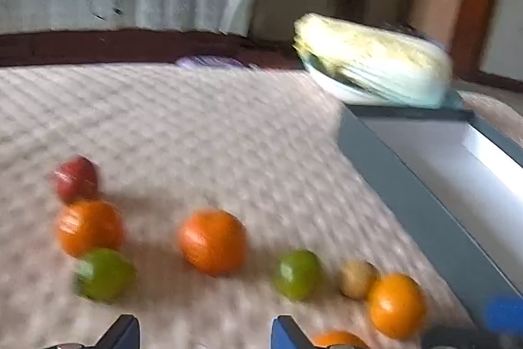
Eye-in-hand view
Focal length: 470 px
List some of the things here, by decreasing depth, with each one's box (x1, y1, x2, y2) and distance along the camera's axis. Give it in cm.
1. white plate: [303, 60, 398, 105]; 46.8 cm
2. red fruit: [52, 156, 98, 204]; 29.5 cm
3. orange fruit: [178, 209, 248, 276]; 25.6 cm
4. small brown fruit: [339, 261, 379, 301]; 25.2 cm
5. orange fruit: [56, 200, 125, 258]; 24.9 cm
6. green fruit: [273, 250, 323, 302]; 24.8 cm
7. green fruit: [75, 248, 136, 302]; 23.5 cm
8. orange fruit: [368, 274, 427, 340]; 22.7 cm
9. orange fruit: [312, 330, 370, 349]; 20.4 cm

